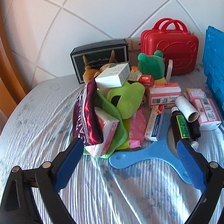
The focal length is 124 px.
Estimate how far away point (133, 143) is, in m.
0.318
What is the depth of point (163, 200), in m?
0.219
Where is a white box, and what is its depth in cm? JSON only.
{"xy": [112, 75], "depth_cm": 30.5}
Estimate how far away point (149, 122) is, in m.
0.358
